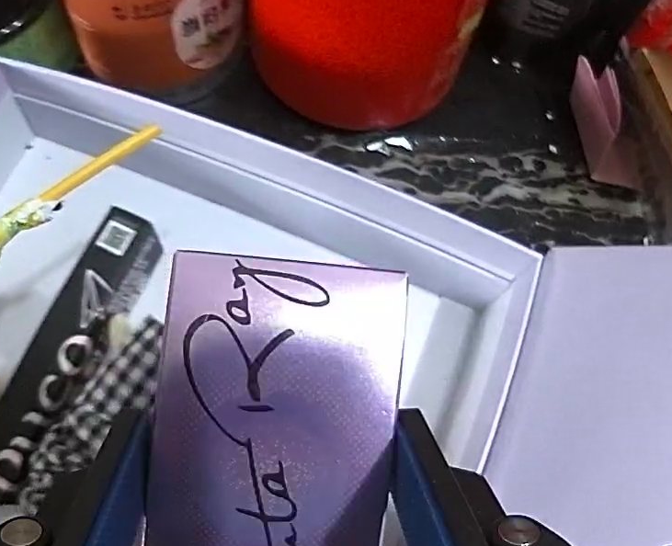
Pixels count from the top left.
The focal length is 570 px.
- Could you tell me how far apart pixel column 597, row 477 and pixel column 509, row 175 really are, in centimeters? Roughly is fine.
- 16 cm.
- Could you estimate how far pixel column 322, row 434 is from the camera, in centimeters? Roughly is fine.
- 11 cm.
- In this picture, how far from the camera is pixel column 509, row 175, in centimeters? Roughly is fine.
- 26 cm.
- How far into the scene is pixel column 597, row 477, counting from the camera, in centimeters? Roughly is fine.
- 13 cm.
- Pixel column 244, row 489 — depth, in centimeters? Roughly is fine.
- 10 cm.
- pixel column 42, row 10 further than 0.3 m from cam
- No.
